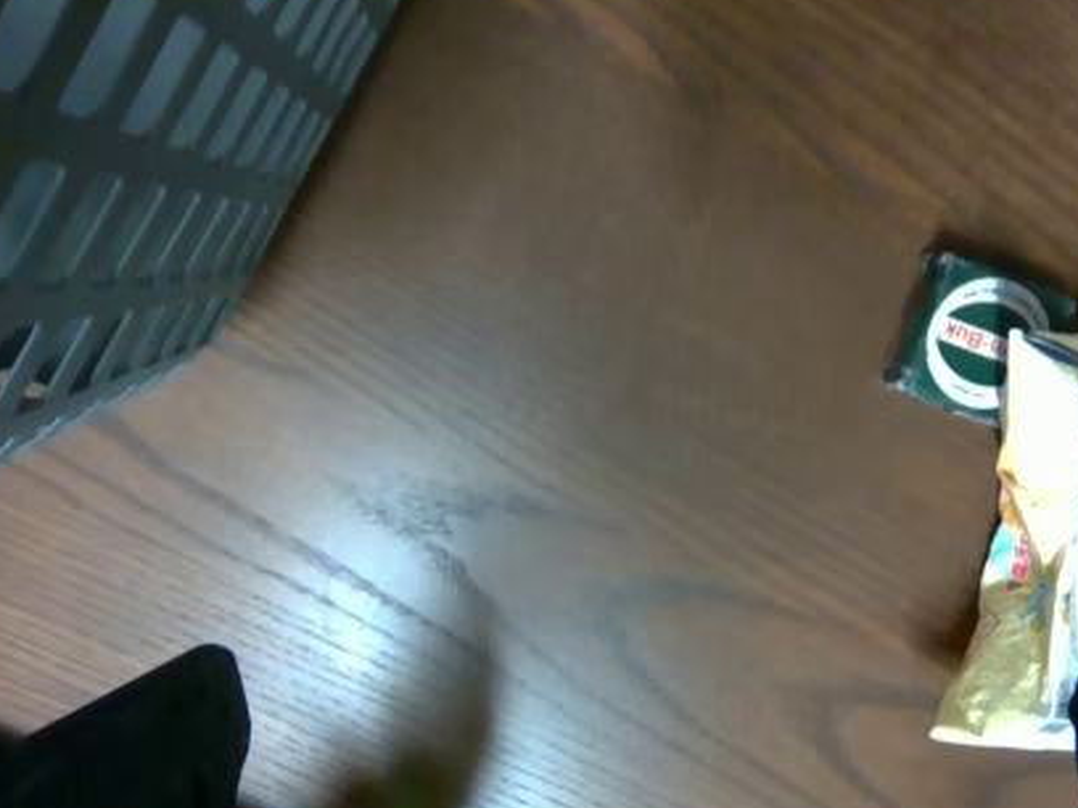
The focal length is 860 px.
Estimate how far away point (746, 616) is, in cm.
39.7
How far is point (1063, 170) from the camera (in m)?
0.383
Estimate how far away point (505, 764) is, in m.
0.396
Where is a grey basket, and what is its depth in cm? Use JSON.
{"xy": [151, 46], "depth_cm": 17.3}
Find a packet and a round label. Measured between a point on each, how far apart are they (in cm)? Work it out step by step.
Packet: pixel (949, 357), depth ≈ 36.3 cm
Round label: pixel (992, 304), depth ≈ 36.1 cm
Difference in the image plane ≈ 2.8 cm
Depth difference = 36.3 − 36.1 = 0.2 cm
Total distance = √(difference in the image plane² + depth difference²) = √(2.8² + 0.2²) = 2.8 cm
